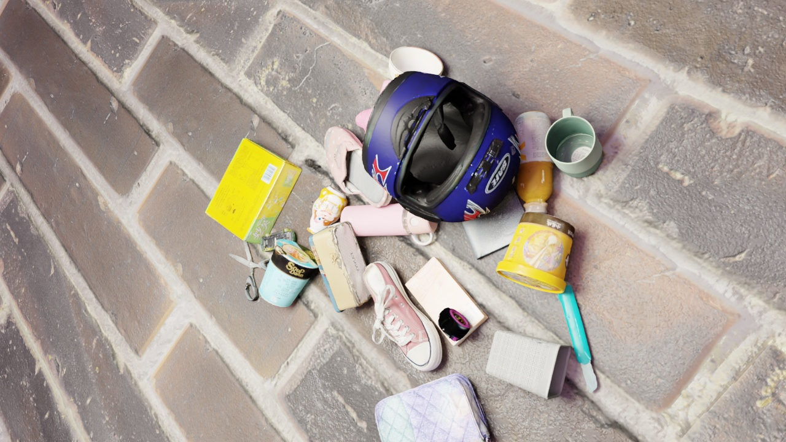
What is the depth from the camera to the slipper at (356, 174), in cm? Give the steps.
Edge pixels: (332, 126), (377, 207)
True span across the line of sight ≈ 19.4 cm
Apparent span = √((377 - 332)² + (207 - 126)²) = 93 px
Focal length ≈ 560 px
Distance from the camera = focal length · true span / apparent span = 560 · 19.4 / 93 = 116.8 cm
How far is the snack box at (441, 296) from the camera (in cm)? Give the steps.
Edge pixels: (418, 270), (472, 333)
True span across the line of sight ≈ 15.9 cm
Apparent span = √((472 - 418)² + (333 - 270)²) = 83 px
Distance from the camera = focal length · true span / apparent span = 560 · 15.9 / 83 = 107.3 cm
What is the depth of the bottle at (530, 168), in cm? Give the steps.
Edge pixels: (532, 110), (535, 212)
True span across the line of sight ≈ 18.5 cm
Apparent span = √((535 - 532)² + (212 - 110)²) = 102 px
Distance from the camera = focal length · true span / apparent span = 560 · 18.5 / 102 = 101.6 cm
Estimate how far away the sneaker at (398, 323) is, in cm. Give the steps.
Edge pixels: (365, 268), (437, 367)
True span across the line of sight ≈ 23.5 cm
Apparent span = √((437 - 365)² + (367 - 268)²) = 122 px
Distance from the camera = focal length · true span / apparent span = 560 · 23.5 / 122 = 107.9 cm
